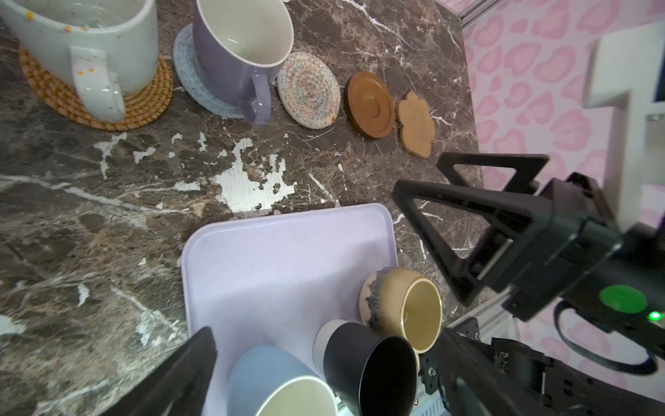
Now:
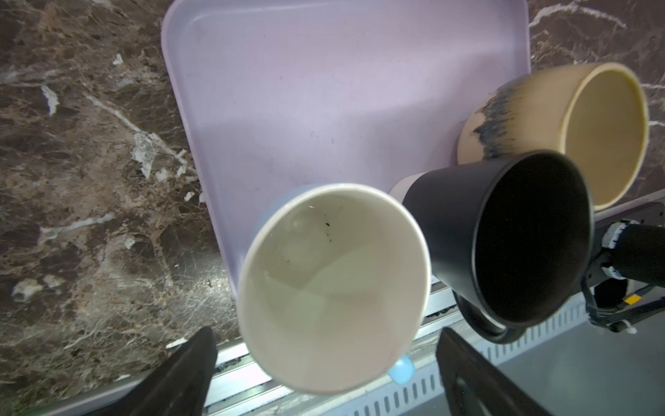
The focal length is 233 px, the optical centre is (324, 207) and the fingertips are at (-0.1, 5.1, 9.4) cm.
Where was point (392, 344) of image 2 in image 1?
out of view
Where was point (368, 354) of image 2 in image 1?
out of view
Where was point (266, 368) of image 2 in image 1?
out of view
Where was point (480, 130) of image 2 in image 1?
[368, 300]
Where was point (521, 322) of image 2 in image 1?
out of view
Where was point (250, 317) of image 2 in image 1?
out of view
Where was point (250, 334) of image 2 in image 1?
out of view
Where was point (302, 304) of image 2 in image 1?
out of view
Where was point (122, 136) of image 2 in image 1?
[132, 315]
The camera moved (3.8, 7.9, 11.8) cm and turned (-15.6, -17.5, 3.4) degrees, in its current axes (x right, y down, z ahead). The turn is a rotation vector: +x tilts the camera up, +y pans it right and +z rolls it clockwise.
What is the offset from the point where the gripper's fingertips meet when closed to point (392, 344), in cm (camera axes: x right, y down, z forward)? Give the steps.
In image 1: out of view, so can't triangulate
Depth by eye: about 10.2 cm
Right of the camera: about 3.0 cm
Down from the camera: about 5.6 cm
From the fingertips = (right, down, depth) - fingertips = (3.0, 5.6, 10.2) - (-0.1, 5.1, 9.4) = (3.1, 0.5, 0.8) cm
Between the fingers? maybe
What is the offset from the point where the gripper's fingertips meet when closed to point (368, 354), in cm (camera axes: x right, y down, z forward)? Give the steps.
In image 1: out of view, so can't triangulate
Depth by eye: about 10.4 cm
Right of the camera: about 2.0 cm
Down from the camera: about 6.1 cm
From the fingertips = (right, down, depth) - fingertips = (2.0, 6.1, 10.4) - (-0.1, 5.1, 9.4) = (2.1, 1.0, 1.0) cm
Between the fingers? maybe
